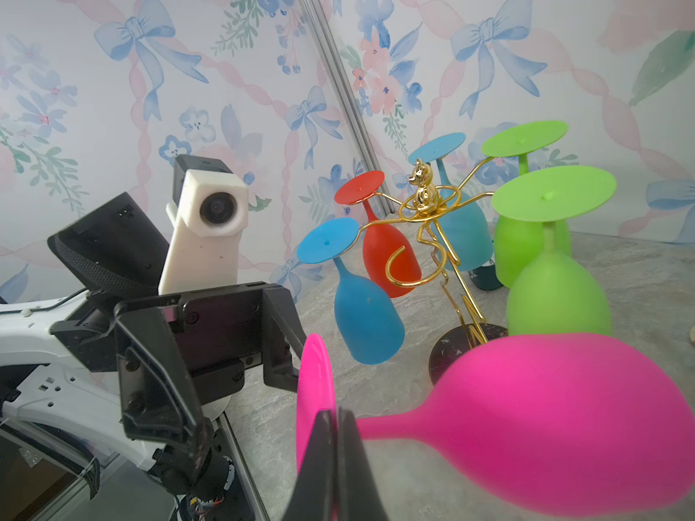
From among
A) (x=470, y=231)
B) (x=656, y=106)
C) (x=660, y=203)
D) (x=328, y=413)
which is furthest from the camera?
(x=660, y=203)

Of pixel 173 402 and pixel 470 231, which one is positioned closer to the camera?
pixel 173 402

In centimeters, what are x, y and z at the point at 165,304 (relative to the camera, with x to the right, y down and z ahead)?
(-11.1, 2.5, 17.3)

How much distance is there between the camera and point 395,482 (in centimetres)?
40.2

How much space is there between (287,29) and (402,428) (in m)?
0.864

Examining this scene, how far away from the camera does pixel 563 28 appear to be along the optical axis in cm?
46.1

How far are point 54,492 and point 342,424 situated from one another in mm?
989

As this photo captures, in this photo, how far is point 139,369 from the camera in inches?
5.86

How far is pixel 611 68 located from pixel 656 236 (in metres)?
0.281

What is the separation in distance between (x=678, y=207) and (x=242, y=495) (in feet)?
2.675

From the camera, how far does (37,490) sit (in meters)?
0.670

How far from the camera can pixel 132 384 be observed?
0.150 meters

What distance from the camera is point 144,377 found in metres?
0.149

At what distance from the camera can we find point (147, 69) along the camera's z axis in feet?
1.819

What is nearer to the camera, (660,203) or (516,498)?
(516,498)

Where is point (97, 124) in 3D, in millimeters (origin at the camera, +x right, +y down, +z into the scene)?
(-469, -240, 524)

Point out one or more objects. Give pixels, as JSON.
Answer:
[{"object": "gold wire wine glass rack", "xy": [424, 207]}]

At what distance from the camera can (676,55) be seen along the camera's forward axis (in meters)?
0.402
